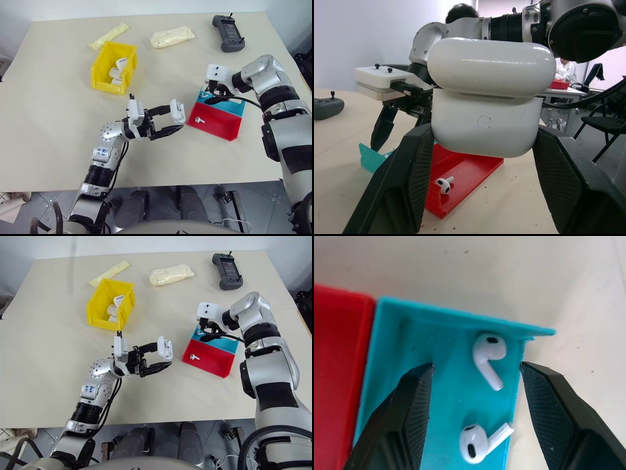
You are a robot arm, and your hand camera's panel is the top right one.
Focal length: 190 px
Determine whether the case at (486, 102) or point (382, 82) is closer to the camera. the case at (486, 102)
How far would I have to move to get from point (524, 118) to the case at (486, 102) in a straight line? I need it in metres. 0.018 metres
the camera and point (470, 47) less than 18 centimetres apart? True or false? true
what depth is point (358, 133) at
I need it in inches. 15.3 inches
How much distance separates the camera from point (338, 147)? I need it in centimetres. 32.5 centimetres
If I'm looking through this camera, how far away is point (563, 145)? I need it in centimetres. 7.1 centimetres
